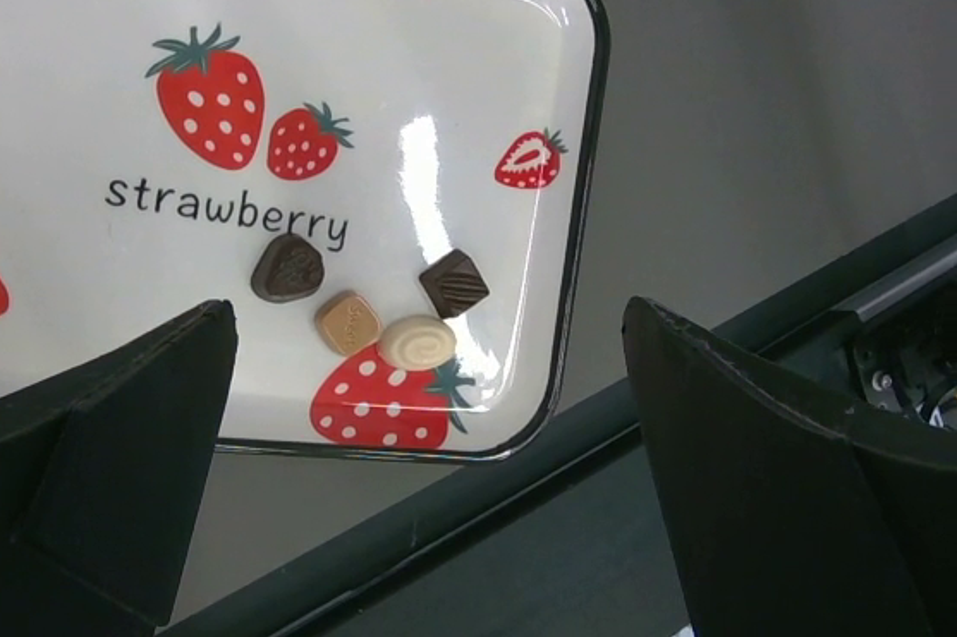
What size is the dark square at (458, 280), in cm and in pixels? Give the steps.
True size ≈ 2.7 cm
Edge pixels: (430, 300), (476, 269)
Size in pixels = √((476 - 430)² + (300 - 269)²) = 55 px
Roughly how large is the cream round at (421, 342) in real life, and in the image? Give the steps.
True size ≈ 3.8 cm
Edge pixels: (378, 342), (456, 342)
Size in pixels = 456 - 378 = 78 px
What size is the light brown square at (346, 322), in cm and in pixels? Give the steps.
True size ≈ 2.8 cm
Edge pixels: (331, 300), (363, 348)
Size in pixels = √((363 - 331)² + (348 - 300)²) = 58 px
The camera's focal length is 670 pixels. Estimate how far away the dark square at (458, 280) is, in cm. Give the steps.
Distance = focal length × true size / size in pixels = 670 × 2.7 / 55 = 32.9 cm
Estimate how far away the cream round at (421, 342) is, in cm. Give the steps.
Distance = focal length × true size / size in pixels = 670 × 3.8 / 78 = 32.6 cm
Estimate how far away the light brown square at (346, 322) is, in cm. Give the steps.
Distance = focal length × true size / size in pixels = 670 × 2.8 / 58 = 32.3 cm
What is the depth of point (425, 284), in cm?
33.6
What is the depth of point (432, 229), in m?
0.340
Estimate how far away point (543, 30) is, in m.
0.362
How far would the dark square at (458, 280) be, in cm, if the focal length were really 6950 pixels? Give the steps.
Distance = focal length × true size / size in pixels = 6950 × 2.7 / 55 = 341.2 cm
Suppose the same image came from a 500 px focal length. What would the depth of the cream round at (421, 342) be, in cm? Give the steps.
Distance = focal length × true size / size in pixels = 500 × 3.8 / 78 = 24.4 cm
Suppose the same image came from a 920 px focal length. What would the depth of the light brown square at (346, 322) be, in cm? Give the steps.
Distance = focal length × true size / size in pixels = 920 × 2.8 / 58 = 44.4 cm
